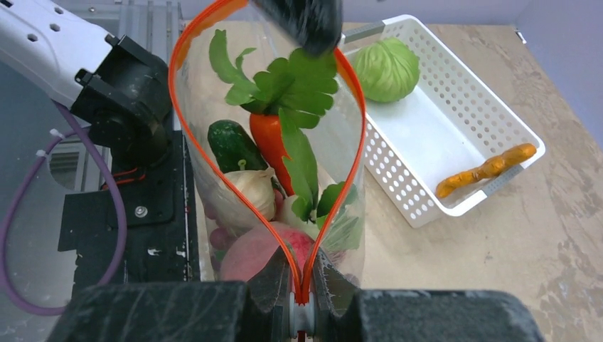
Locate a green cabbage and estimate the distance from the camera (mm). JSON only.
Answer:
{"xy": [386, 69], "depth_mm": 438}

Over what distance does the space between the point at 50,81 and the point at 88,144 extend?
0.07 metres

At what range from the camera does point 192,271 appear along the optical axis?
34.4cm

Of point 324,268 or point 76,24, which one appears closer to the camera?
point 324,268

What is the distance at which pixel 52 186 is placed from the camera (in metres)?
0.35

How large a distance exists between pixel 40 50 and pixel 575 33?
0.84 m

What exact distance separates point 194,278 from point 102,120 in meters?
0.19

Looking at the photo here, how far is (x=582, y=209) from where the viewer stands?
1.587 feet

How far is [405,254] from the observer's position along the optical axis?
39.7 centimetres

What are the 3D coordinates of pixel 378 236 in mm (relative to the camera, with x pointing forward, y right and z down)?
(402, 94, 80)

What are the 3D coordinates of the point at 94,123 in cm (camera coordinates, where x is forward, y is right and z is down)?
(27.8, -19.4, -4.7)

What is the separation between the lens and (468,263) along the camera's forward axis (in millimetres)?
406

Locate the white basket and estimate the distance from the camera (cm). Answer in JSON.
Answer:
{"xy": [455, 114], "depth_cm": 50.7}

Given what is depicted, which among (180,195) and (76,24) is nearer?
(76,24)

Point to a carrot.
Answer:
[269, 142]

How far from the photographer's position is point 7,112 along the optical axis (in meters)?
0.39

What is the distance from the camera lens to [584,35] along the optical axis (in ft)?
1.93

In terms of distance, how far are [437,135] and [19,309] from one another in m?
0.56

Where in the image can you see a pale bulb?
(252, 189)

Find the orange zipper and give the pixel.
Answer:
[191,136]

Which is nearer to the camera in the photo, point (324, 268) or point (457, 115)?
point (324, 268)

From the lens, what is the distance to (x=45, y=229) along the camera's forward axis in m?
0.33

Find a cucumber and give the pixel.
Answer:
[235,146]
